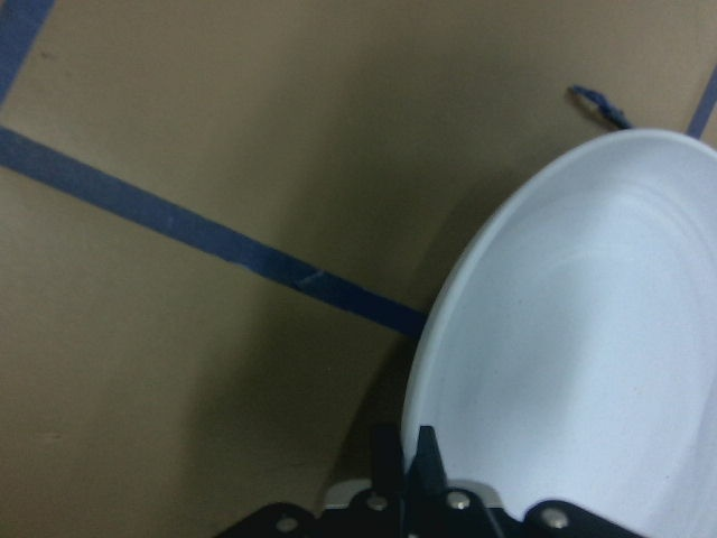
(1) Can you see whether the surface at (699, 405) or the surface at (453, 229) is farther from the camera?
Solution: Of the two, the surface at (699, 405) and the surface at (453, 229), the farther is the surface at (699, 405).
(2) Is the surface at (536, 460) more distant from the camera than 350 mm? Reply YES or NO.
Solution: NO.
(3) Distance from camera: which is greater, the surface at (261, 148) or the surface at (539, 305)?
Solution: Given the surface at (261, 148) and the surface at (539, 305), the farther one from the lens is the surface at (539, 305).
